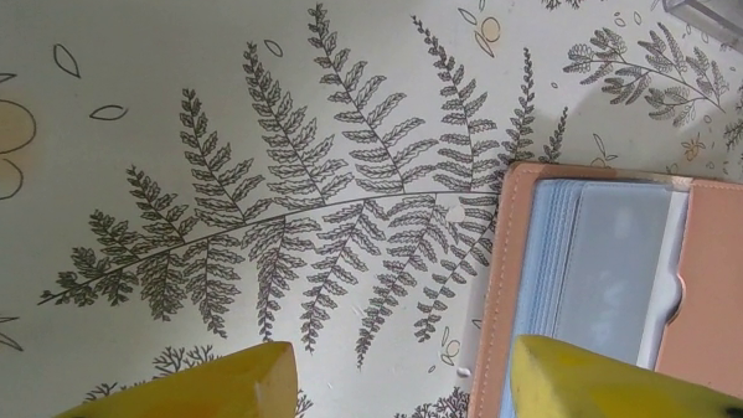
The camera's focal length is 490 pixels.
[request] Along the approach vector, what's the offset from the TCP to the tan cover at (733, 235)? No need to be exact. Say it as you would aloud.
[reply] eleven centimetres
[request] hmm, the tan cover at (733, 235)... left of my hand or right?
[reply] right
